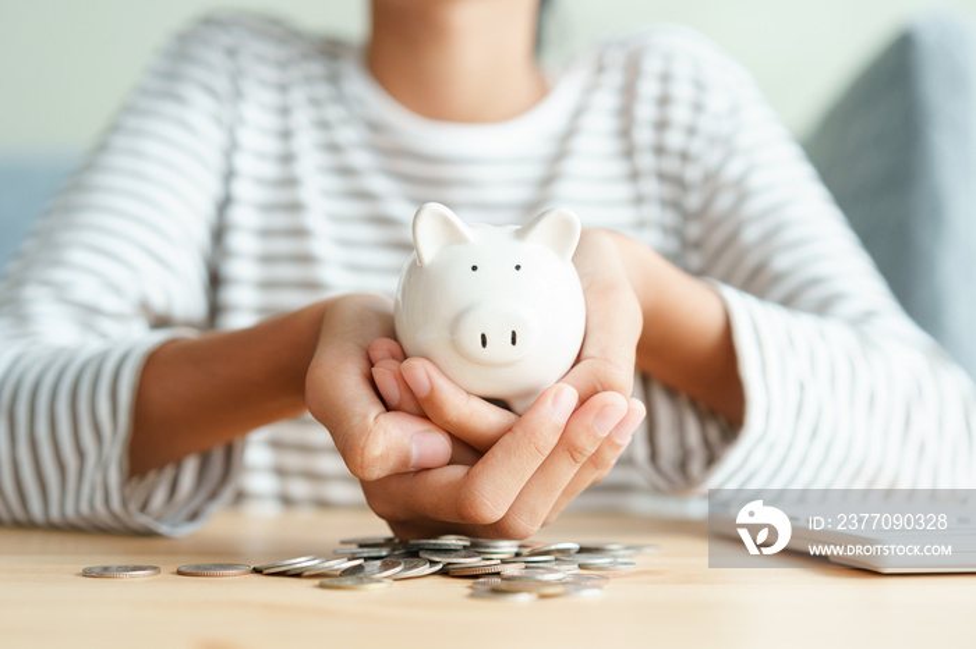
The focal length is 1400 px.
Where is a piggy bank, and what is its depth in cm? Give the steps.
Location: (492, 301)
Edge pixels: (414, 231), (568, 368)
Apparent size = sqrt((568 - 414)^2 + (368 - 231)^2) = 206 px
Actual size ≈ 6.8 cm
Distance from the camera = focal length * actual size / apparent size = 1400 * 6.8 / 206 = 46.2 cm
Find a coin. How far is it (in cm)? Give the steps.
Location: (120, 571)
Edge pixels: (81, 571), (158, 571)
Apparent size = 158 - 81 = 77 px
Actual size ≈ 2.4 cm
Distance from the camera = focal length * actual size / apparent size = 1400 * 2.4 / 77 = 43.6 cm
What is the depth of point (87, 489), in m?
0.589
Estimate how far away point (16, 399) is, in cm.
62.9
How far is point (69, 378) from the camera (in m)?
0.614
